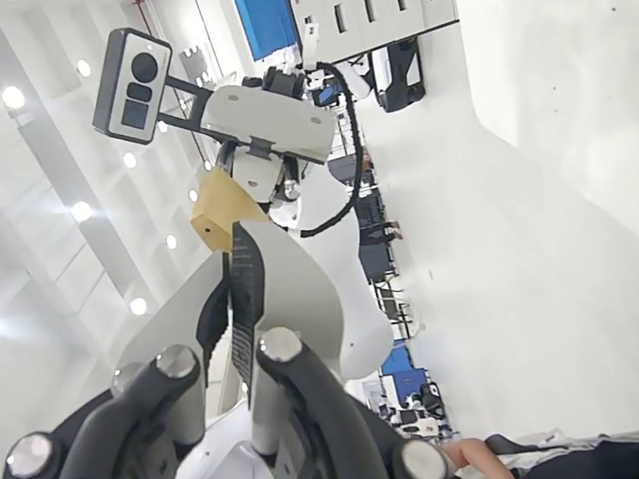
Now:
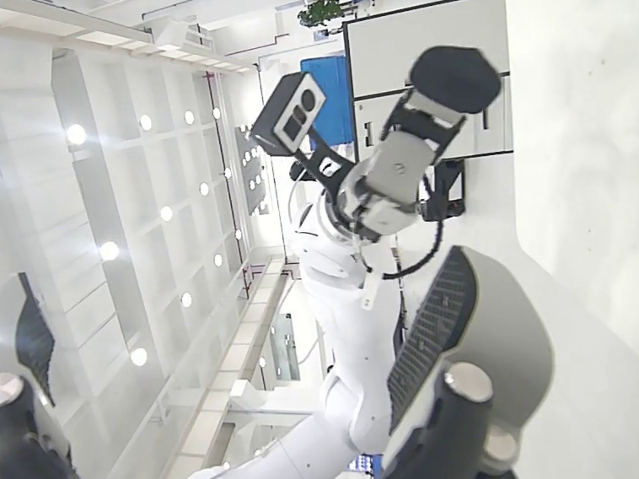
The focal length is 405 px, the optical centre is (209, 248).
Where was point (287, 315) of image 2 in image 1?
hidden
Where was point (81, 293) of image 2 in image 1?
[65, 259]
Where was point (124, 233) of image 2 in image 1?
[91, 189]
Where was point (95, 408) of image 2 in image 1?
[109, 362]
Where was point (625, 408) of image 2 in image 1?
[607, 258]
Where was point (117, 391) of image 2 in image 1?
[124, 344]
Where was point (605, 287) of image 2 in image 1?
[577, 153]
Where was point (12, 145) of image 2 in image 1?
out of view
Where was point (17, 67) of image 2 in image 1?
out of view
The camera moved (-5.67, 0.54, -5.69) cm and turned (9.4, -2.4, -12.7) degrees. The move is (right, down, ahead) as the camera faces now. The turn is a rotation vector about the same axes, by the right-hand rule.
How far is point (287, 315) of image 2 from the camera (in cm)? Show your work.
Match in image 1: hidden, so can't triangulate
Estimated depth ≈ 657.9 cm
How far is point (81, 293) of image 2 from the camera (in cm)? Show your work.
Match in image 1: (65, 259)
Lens distortion: small
Without the rotation = (65, 259) rotated by (-9.4, 2.4, 12.7) degrees = (76, 295)
Shift in x = 76 - 81 = -5 px, too small to triangulate
Estimated depth ≈ 435.4 cm
